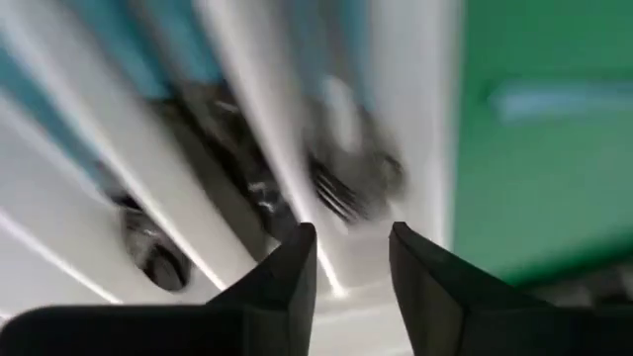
Input: what depth is the fork at (340, 188) at
[A] 170 millimeters [B] 933 millimeters [C] 300 millimeters [D] 529 millimeters
Output: A
